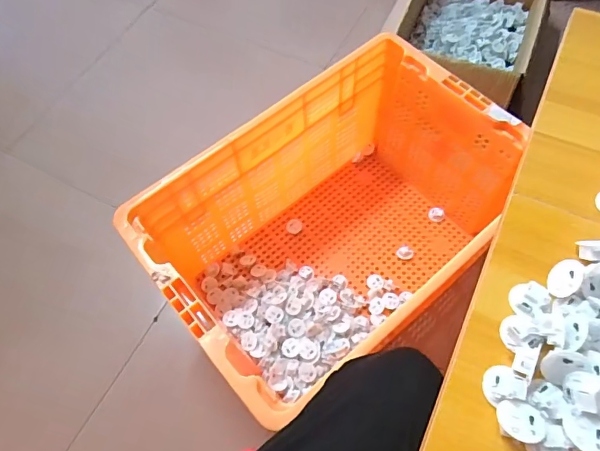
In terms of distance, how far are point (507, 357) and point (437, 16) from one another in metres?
1.103

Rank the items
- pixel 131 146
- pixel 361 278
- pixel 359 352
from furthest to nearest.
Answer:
pixel 131 146 > pixel 361 278 > pixel 359 352

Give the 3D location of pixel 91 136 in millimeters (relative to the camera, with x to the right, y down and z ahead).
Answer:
(-715, -304, 1528)

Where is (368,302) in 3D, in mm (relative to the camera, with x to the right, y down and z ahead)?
(134, 152, 878)

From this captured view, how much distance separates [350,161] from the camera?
1.044 m

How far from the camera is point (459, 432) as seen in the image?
0.333 m

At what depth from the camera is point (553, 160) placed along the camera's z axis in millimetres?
444

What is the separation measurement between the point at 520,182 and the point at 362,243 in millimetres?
529

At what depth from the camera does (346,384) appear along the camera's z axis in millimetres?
485

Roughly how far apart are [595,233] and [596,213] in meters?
0.022

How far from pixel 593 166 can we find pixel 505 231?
0.124 metres

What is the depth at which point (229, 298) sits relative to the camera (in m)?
0.897

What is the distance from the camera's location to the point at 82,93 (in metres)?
1.439

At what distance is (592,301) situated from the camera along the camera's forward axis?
35.9cm

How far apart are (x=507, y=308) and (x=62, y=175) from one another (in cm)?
147.5

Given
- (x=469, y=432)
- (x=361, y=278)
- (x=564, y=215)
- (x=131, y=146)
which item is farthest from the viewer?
(x=131, y=146)

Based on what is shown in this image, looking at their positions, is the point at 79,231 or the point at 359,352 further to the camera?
the point at 79,231

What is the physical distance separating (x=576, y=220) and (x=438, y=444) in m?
0.242

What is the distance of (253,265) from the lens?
936 mm

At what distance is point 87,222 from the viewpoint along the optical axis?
4.873 feet

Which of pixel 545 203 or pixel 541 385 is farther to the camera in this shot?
pixel 545 203

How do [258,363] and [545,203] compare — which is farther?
[258,363]

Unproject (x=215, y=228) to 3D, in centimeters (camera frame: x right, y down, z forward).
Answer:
(-16.3, 0.5, 85.9)
